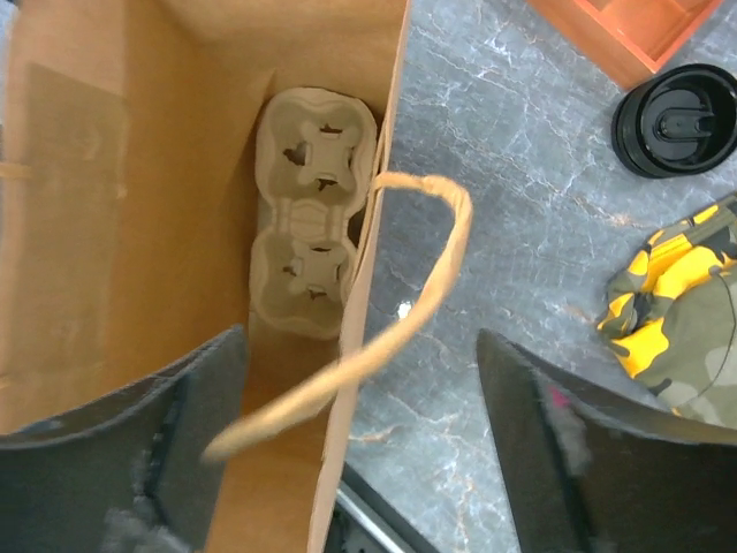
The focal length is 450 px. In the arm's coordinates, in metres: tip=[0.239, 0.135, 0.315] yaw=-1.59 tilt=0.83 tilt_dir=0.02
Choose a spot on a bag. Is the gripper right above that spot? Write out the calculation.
Bag: pixel (134, 98)
Going straight down, the gripper lands at: (376, 287)
Gap right in the image ≈ -0.107 m
Gap up in the image ≈ 0.101 m
Image right, in the arm's axes = (cos(yaw), sin(yaw)) = (cos(-1.59), sin(-1.59)) = (-0.019, -1.000)
Image up, in the arm's axes = (-sin(yaw), cos(yaw)) = (1.000, -0.019)
Move = gap right · image right + gap up · image up = -0.107 · (-0.019, -1.000) + 0.101 · (1.000, -0.019) = (0.103, 0.105) m
Target = tip + move = (0.239, 0.135) + (0.103, 0.105) = (0.342, 0.240) m
Distance to move = √(0.103² + 0.105²) = 0.147 m
Lined up (within 0.02 m)? 0.147 ≥ 0.02, so no
